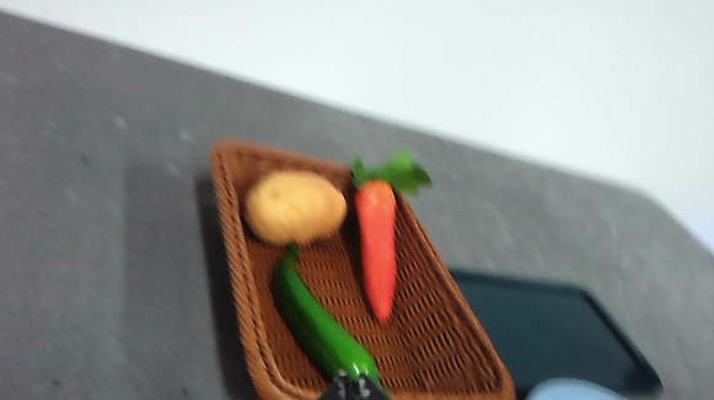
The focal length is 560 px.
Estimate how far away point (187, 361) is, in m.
0.372
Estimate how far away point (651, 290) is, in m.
0.793
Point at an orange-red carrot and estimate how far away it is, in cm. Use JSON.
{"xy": [375, 246], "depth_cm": 48.6}
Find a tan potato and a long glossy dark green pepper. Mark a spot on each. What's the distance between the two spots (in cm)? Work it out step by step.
Tan potato: at (295, 205), depth ≈ 45.7 cm
Long glossy dark green pepper: at (315, 320), depth ≈ 39.5 cm
Difference across the image ≈ 9.3 cm
Depth difference = 45.7 - 39.5 = 6.2 cm
Total distance = √(difference across the image² + depth difference²) = √(9.3² + 6.2²) = 11.2 cm
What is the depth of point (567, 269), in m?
0.726
